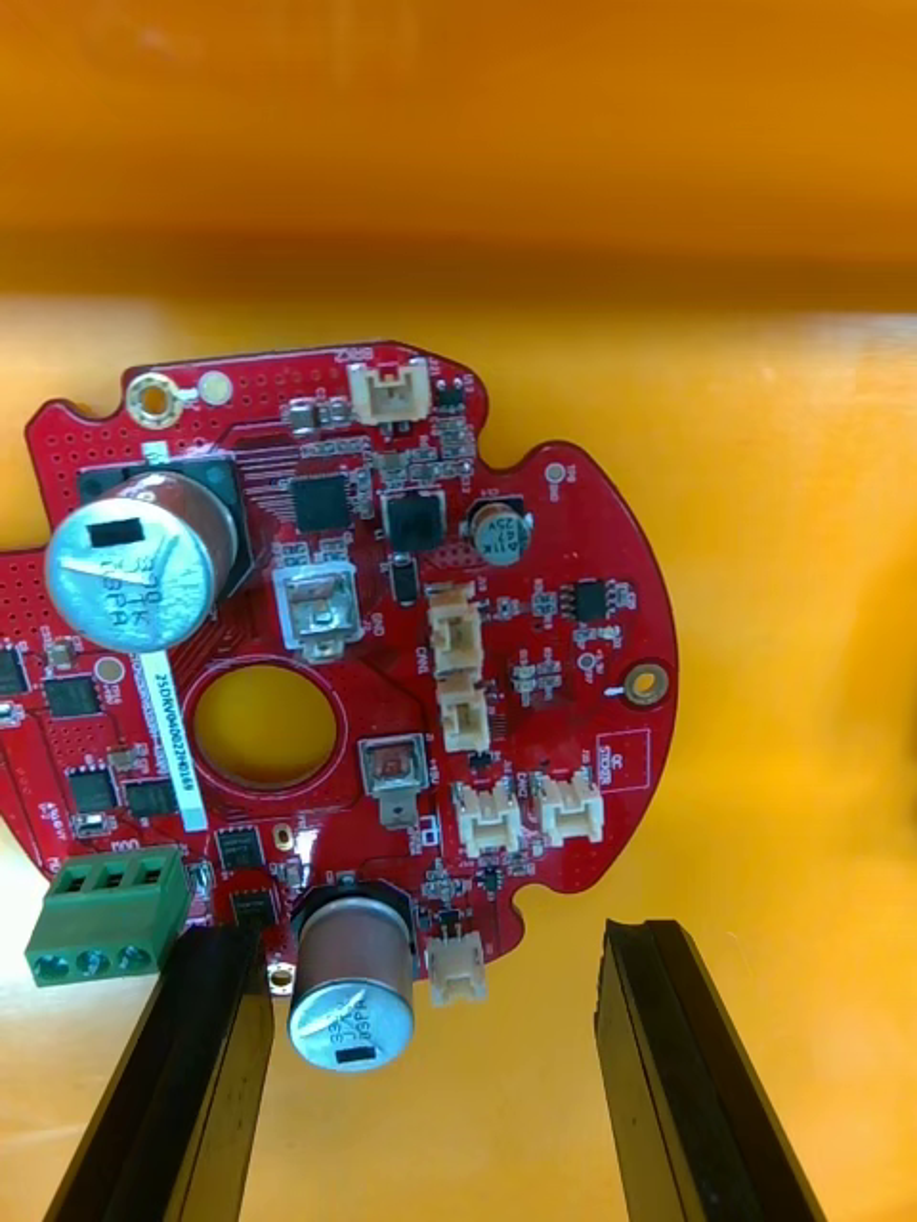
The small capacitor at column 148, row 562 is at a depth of 0.072m.
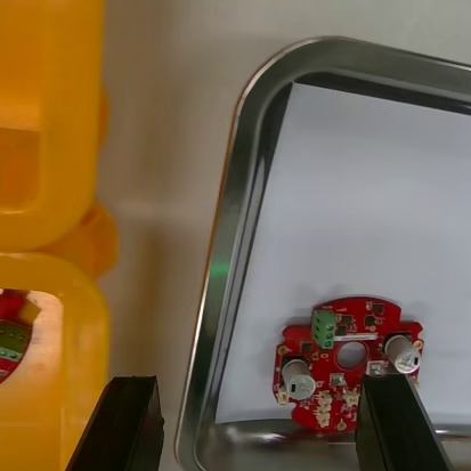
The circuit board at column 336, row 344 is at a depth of 0.259m.
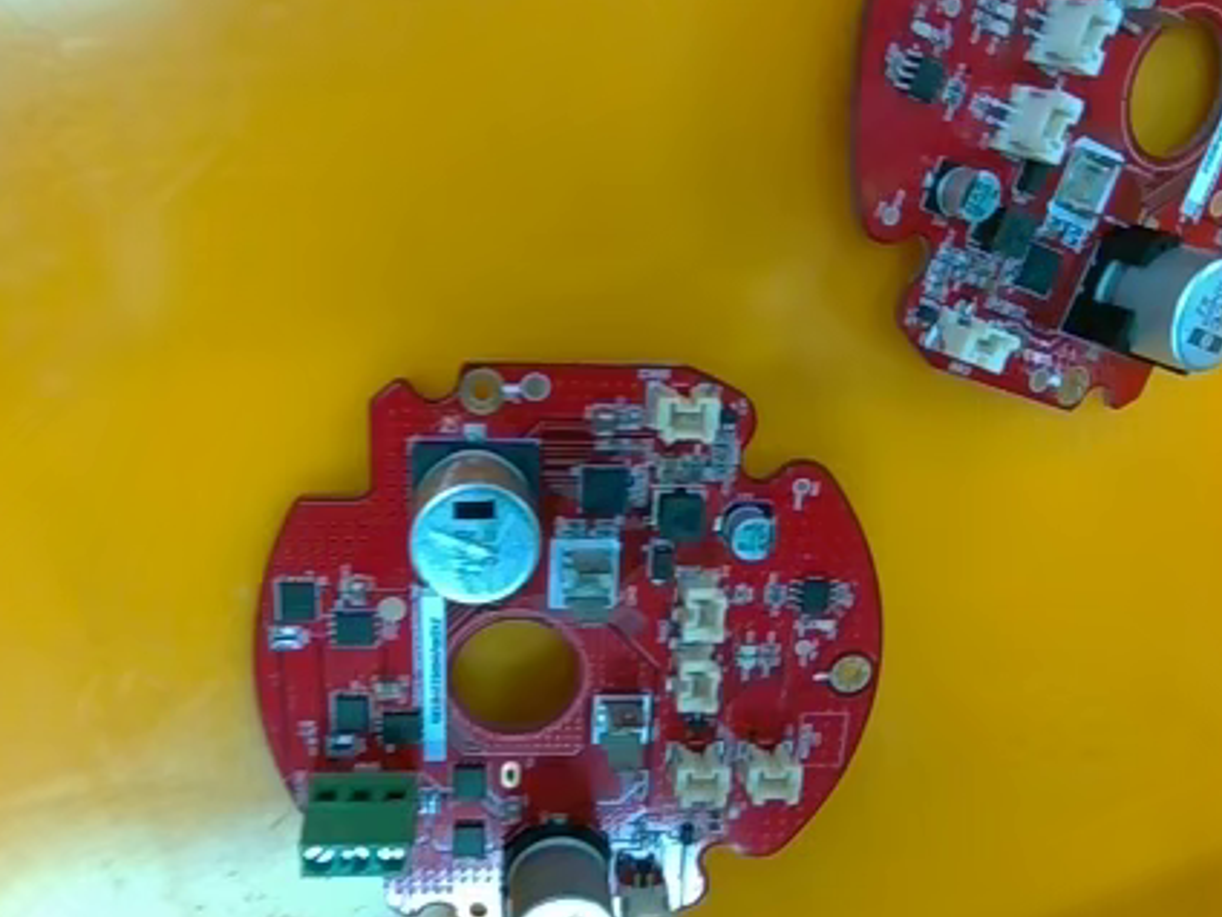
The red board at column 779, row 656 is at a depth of 0.167m.
